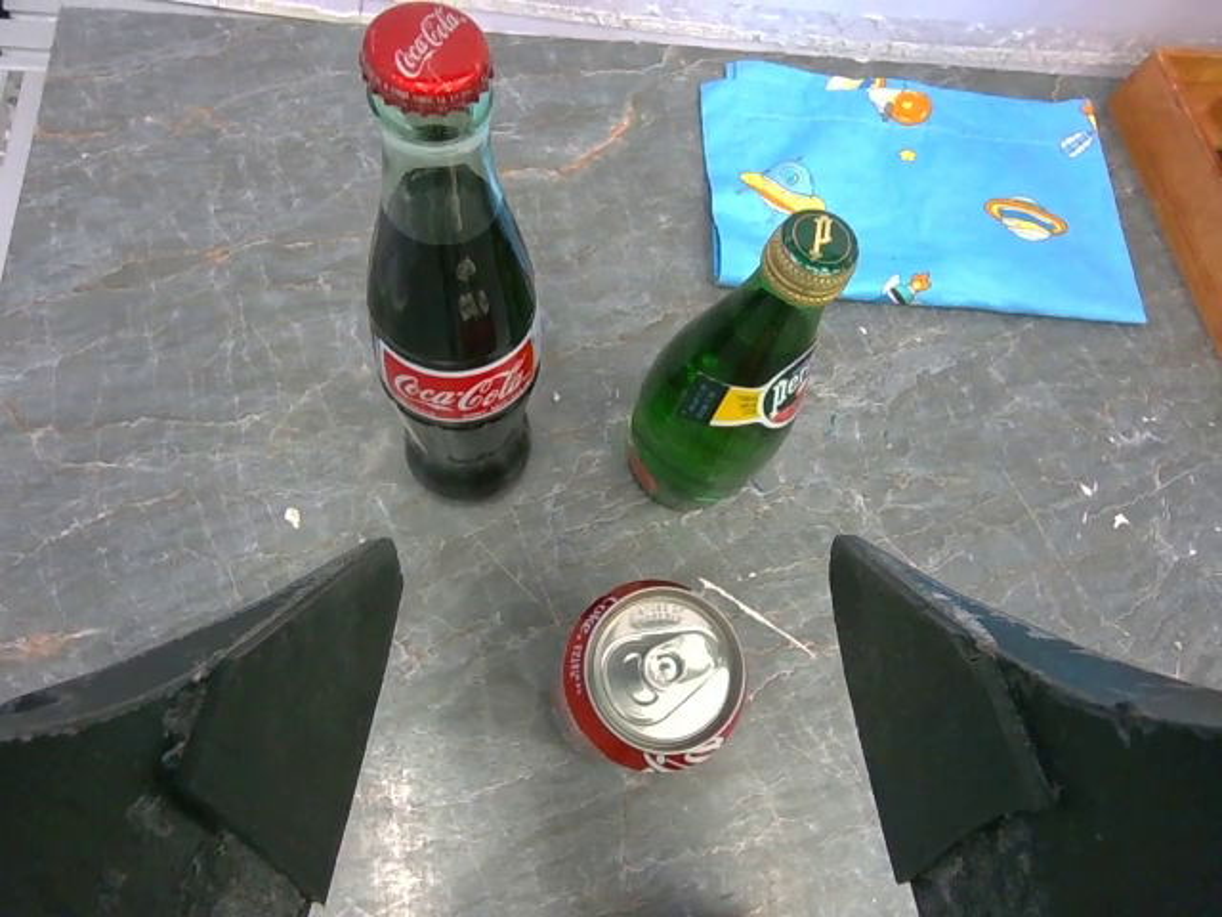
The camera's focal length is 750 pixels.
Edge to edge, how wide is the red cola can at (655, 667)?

61 mm

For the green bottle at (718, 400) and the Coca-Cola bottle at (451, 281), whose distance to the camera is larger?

The green bottle

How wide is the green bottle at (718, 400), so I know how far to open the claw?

53 mm

